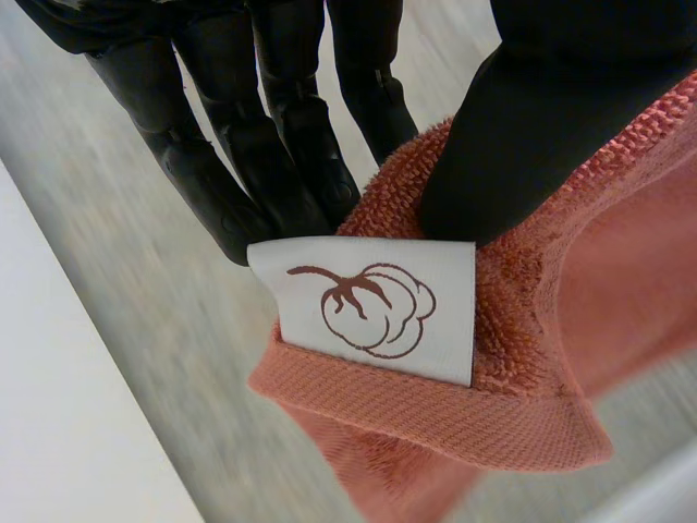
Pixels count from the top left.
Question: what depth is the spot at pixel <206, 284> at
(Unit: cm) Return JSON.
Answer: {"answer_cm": 40}

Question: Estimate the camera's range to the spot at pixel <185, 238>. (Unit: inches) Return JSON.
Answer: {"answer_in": 16}

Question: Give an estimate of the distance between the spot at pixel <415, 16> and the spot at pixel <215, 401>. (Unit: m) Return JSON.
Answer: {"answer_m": 0.40}

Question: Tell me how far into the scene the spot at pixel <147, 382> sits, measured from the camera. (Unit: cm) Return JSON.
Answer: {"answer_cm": 42}

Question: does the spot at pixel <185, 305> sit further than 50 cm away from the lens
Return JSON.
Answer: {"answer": false}

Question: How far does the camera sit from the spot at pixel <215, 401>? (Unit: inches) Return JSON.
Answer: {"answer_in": 16}

